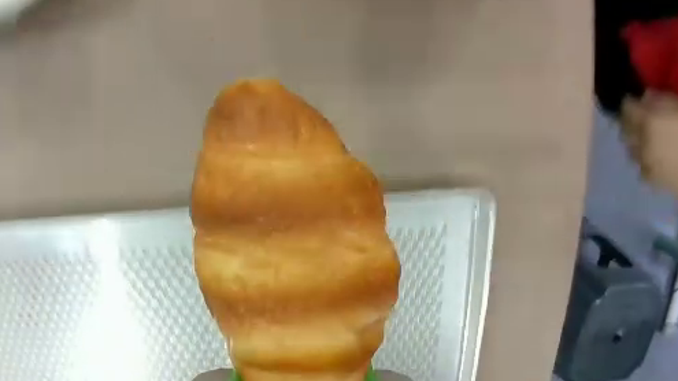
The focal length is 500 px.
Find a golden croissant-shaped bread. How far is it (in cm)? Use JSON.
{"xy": [296, 262], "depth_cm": 10.1}
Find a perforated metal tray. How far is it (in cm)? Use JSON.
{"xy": [69, 317], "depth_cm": 31.4}
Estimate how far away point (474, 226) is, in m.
0.322
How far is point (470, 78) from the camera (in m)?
0.295
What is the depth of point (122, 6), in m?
0.263
